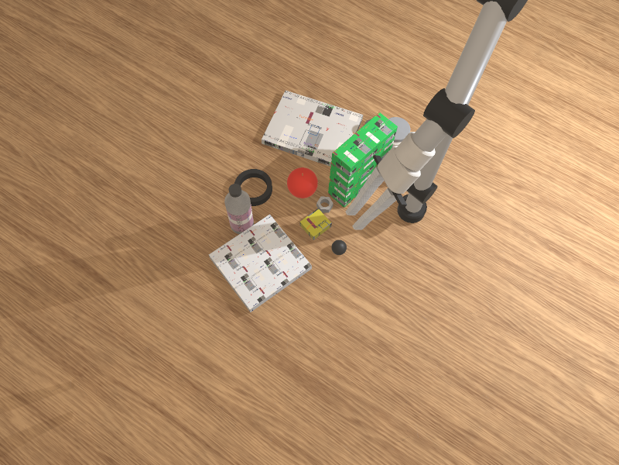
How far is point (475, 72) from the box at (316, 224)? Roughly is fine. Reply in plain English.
The Euclidean distance from point (475, 72) to the box at (316, 224) measures 0.7 m.

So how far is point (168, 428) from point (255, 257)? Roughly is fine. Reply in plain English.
In the real scene, point (168, 428) and point (255, 257) are separated by 0.5 m, point to point.

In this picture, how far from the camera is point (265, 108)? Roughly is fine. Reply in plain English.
The depth of point (265, 108) is 1.7 m.

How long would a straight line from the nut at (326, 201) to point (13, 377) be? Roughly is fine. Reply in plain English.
The vector from the nut at (326, 201) to point (13, 377) has a length of 0.9 m.

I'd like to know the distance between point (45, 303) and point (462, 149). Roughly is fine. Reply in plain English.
distance from point (45, 303) to point (462, 149) is roughly 1.2 m

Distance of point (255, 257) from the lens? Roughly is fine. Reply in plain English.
Seen from the camera, point (255, 257) lies at a depth of 1.5 m.

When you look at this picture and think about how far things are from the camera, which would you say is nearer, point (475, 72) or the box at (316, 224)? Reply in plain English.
In the depth comparison of point (475, 72) and the box at (316, 224), the closer one is point (475, 72).

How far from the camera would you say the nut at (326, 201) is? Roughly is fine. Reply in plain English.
From where the picture was taken, the nut at (326, 201) is about 1.5 m away.

